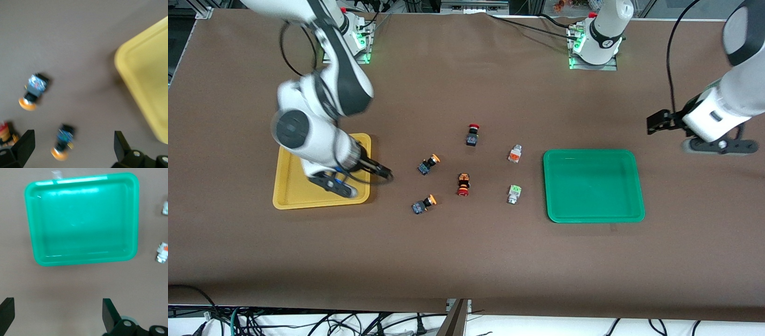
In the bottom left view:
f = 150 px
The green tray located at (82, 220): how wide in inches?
13.1 in
